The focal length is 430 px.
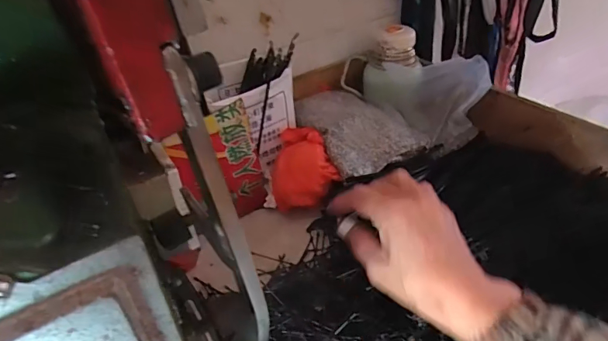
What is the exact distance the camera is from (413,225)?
0.304m

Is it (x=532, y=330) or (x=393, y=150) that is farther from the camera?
(x=393, y=150)

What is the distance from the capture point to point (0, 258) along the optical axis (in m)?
0.134

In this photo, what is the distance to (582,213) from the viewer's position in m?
0.409

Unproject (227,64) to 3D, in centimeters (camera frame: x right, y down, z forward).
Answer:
(-10.1, -14.0, 57.0)

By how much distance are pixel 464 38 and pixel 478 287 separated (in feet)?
1.797

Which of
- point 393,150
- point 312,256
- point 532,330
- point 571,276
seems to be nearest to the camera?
point 532,330

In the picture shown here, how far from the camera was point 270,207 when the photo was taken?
0.564 meters

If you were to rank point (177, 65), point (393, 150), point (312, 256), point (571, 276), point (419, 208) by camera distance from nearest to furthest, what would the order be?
point (177, 65) < point (419, 208) < point (571, 276) < point (312, 256) < point (393, 150)

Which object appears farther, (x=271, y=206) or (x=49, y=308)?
(x=271, y=206)

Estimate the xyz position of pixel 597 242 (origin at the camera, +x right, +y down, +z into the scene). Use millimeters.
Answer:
(277, 68, 406)

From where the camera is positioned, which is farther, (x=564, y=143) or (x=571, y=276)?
(x=564, y=143)

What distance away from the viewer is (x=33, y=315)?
0.142 m

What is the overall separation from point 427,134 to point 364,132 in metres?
0.089

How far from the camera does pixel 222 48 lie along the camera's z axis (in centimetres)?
55.9

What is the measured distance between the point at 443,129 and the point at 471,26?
0.854 ft

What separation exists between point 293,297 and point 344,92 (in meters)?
0.322

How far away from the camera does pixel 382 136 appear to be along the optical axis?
1.815 feet

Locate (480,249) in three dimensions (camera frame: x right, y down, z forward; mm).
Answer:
(160, 71, 390)

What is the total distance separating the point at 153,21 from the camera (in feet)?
1.602

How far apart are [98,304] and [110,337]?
18 millimetres

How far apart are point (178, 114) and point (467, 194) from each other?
36.4cm

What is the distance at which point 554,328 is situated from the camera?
24.6 cm
